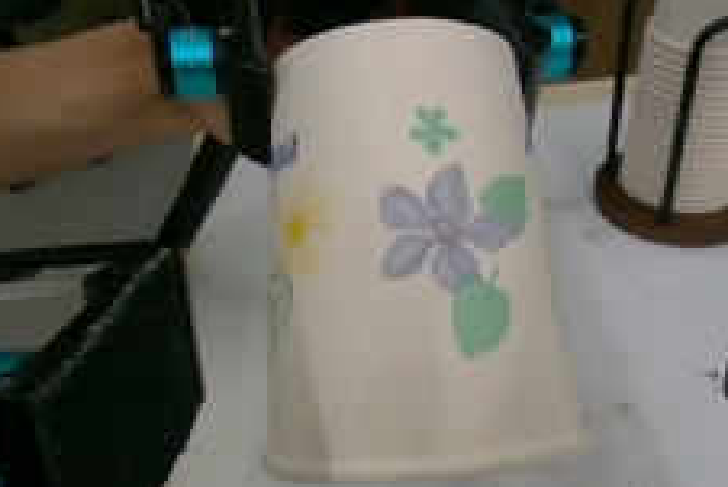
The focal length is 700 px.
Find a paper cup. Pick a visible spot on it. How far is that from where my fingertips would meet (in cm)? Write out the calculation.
Where the fingertips would meet: pixel (463, 366), depth ≈ 11.2 cm
Paper cup: pixel (420, 356), depth ≈ 11.6 cm
Ahead = object depth − fingertip depth = 11.6 − 11.2 = 0.4 cm
Right of the fingertips ≈ -0.7 cm
Down from the fingertips ≈ -0.1 cm
Straight-line distance = √(ahead² + right² + down²) = √(0.4² + (-0.7)² + (-0.1)²) = 0.8 cm
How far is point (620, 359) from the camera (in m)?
0.34
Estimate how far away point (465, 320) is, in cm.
11.8
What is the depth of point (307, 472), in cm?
12.1
